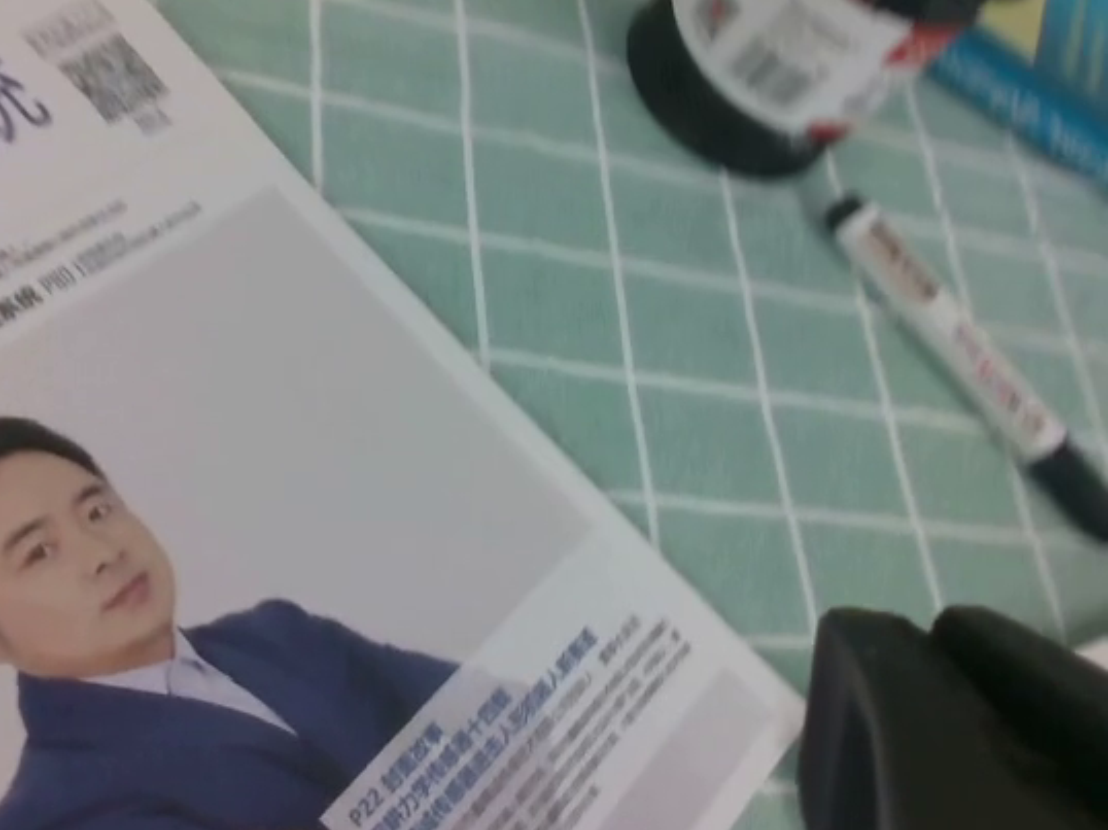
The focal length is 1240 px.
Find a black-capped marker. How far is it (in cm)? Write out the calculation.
Position in the image: (882, 256)
Edges: (957, 382), (995, 350)
Size in pixels = sqrt((995 - 957)^2 + (382 - 350)^2) = 50 px
Actual size ≈ 1.7 cm
Depth = focal length * actual size / size in pixels = 1240 * 1.7 / 50 = 42.2 cm
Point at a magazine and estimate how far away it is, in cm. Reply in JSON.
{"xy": [209, 606], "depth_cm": 28.0}
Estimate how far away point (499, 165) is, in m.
0.37
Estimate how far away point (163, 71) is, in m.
0.34
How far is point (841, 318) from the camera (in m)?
0.41
